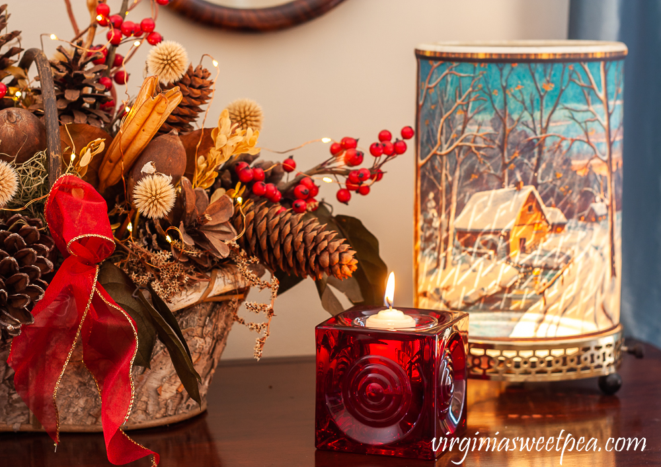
(1) What's the span of the lamp cylindrical shade along its longest direction? Reply in plain English.
Solution: Maybe 25.0cm.
(2) What's the span of the pine cone at (294, 242) along its longest direction? Reply in plain English.
Solution: Maybe 9.9cm.
(3) Does the pine cone at (294, 242) surpass 10cm in width? True or false?
Solution: false
(4) Calculate the distance from the berry sprig at (329, 167) to the red glass candle holder at (390, 384). Reply in plain English.
Solution: My estimate is 22.6cm.
